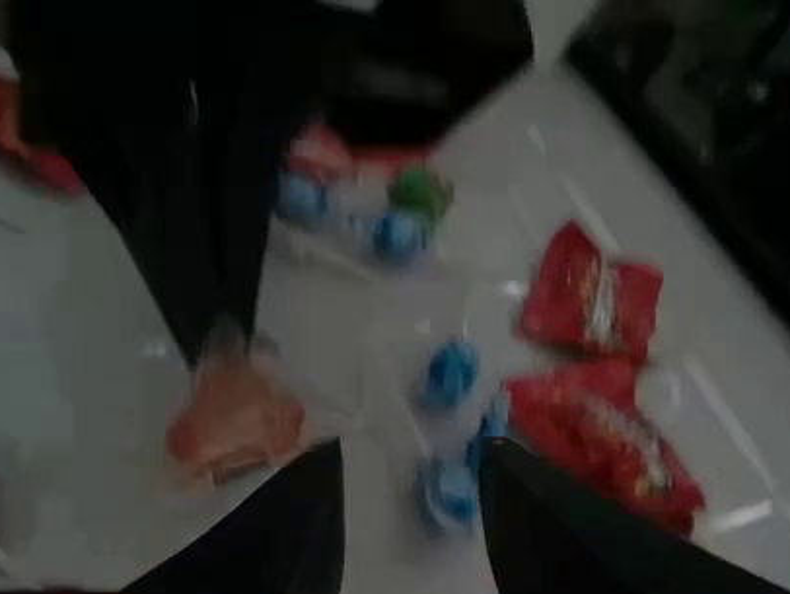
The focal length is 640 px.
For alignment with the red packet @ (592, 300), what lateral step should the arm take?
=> right: 0.105 metres
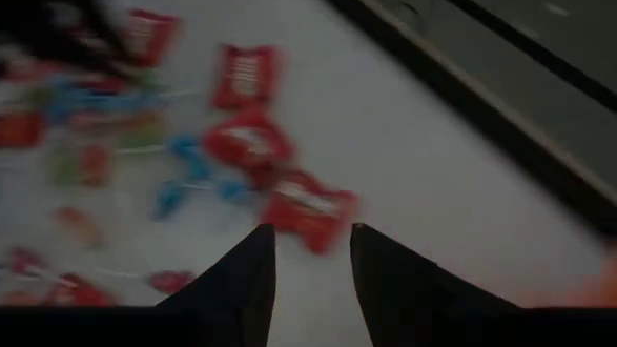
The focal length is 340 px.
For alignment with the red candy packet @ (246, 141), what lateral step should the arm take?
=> left: 0.047 metres
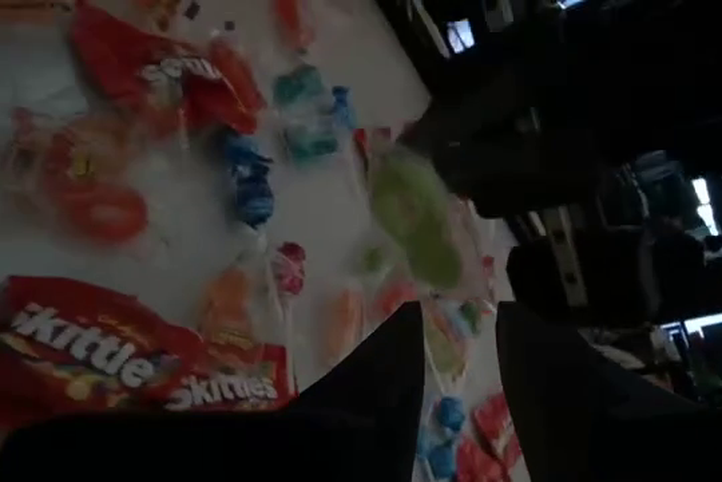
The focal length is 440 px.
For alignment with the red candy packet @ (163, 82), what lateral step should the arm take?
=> left: 0.128 metres
